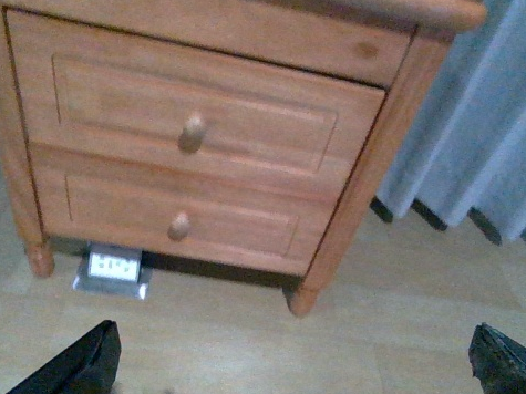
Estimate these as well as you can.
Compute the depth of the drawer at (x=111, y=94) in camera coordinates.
44.4 cm or so.
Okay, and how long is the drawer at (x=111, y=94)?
Estimated 36.0 cm.
